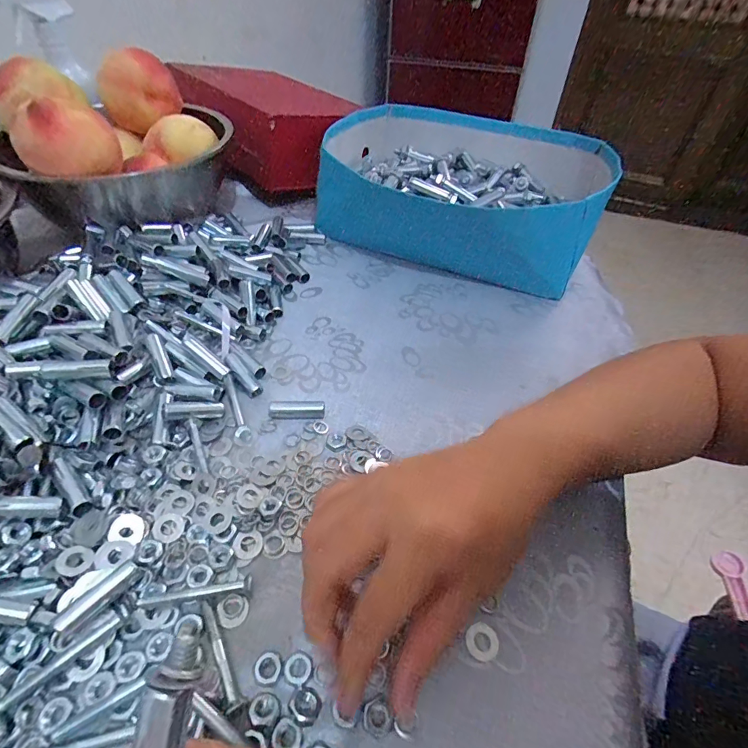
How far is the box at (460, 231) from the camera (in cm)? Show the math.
Endpoints: (319, 150), (598, 224)
Real span ≈ 33.4 cm
Span in the image = √((598 - 319)² + (224 - 150)²) = 289 px
Focal length ≈ 430 px
Depth = focal length · real span / span in the image = 430 · 33.4 / 289 = 49.7 cm
